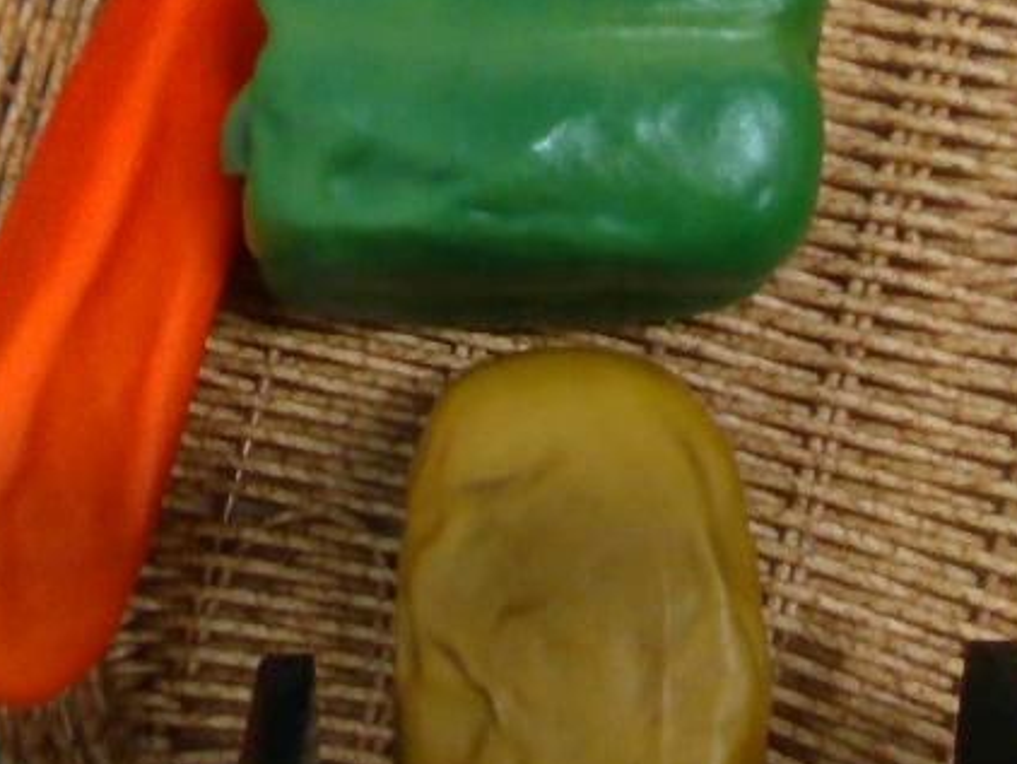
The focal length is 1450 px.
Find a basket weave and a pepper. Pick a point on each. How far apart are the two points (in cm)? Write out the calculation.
Basket weave: pixel (972, 382), depth ≈ 23.0 cm
Pepper: pixel (528, 116), depth ≈ 18.9 cm
Gap in the image plane ≈ 7.9 cm
Depth gap = 23.0 − 18.9 = 4.1 cm
Total distance = √(gap in the image plane² + depth gap²) = √(7.9² + 4.1²) = 8.9 cm
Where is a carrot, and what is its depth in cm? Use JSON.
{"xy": [42, 408], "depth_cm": 21.0}
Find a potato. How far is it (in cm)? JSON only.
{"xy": [586, 623], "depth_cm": 18.4}
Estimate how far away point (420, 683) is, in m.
0.188
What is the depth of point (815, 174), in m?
0.193
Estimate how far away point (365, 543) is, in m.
0.244
